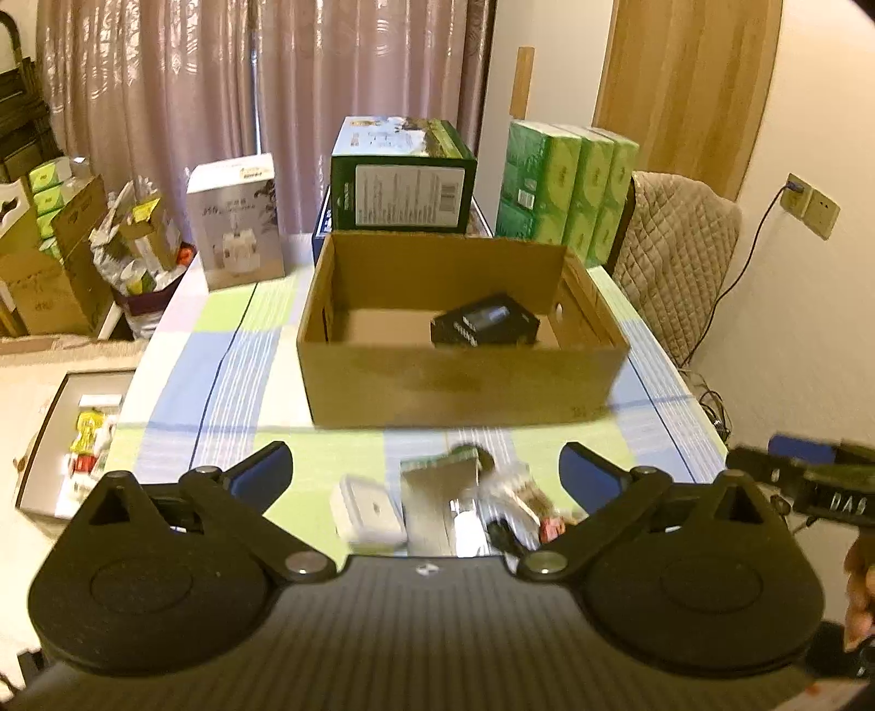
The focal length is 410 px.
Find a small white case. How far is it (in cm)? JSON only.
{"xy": [369, 511], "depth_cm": 33.2}
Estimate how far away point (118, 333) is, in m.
1.029
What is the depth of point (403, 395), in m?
0.409
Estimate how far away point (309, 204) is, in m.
1.553
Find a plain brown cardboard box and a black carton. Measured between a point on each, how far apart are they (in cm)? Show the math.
Plain brown cardboard box: pixel (465, 377), depth ≈ 39.6 cm
Black carton: pixel (484, 326), depth ≈ 52.7 cm
Offset in the image plane ≈ 6.7 cm
Depth offset = 52.7 − 39.6 = 13.1 cm
Distance = √(offset in the image plane² + depth offset²) = √(6.7² + 13.1²) = 14.7 cm
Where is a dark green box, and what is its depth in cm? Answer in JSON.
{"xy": [403, 175], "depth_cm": 52.9}
